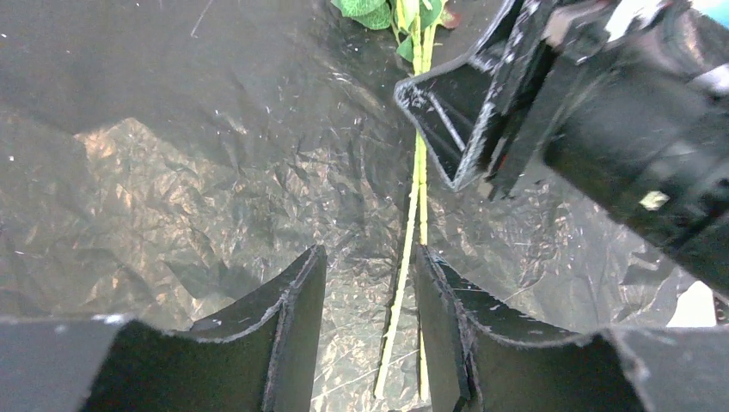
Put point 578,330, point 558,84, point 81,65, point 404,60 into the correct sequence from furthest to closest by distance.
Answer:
point 578,330 → point 404,60 → point 81,65 → point 558,84

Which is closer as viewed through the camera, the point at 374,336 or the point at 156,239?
the point at 156,239

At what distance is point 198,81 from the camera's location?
0.779 feet

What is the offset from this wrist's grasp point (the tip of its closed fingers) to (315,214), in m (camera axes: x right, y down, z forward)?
(-0.038, -0.014, 0.106)

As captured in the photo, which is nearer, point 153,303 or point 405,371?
point 153,303

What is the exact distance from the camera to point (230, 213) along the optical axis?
9.37 inches

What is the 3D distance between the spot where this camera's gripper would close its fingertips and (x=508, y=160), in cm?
7.2

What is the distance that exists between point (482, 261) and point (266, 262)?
0.163 m

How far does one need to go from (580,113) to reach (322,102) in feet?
0.562

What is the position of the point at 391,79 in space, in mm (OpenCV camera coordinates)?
(16, -96, 279)

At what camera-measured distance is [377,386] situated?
0.842 feet

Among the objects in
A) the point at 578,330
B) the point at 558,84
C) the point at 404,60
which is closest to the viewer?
the point at 558,84

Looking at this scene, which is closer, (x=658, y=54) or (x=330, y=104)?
(x=658, y=54)

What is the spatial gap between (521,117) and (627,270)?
0.245m

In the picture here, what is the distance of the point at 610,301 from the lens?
31.7 centimetres

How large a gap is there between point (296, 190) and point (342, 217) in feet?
0.122

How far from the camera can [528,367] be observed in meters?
0.047

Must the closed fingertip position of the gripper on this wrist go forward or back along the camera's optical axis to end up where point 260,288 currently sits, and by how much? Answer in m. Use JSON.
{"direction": "back", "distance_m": 0.050}

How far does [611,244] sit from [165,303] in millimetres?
349

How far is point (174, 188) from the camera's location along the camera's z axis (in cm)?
22.9

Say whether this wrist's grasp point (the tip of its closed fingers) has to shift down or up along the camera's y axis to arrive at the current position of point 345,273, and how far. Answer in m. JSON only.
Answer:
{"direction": "down", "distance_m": 0.027}

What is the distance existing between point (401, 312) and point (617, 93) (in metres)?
0.190

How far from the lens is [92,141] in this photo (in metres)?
0.217

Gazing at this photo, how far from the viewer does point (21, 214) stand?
0.205 metres

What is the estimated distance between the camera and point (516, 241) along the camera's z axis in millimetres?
299

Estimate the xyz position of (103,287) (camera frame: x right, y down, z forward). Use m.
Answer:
(-0.156, 0.048, 0.215)

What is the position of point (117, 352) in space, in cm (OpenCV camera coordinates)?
(-2.3, 1.3, 3.3)
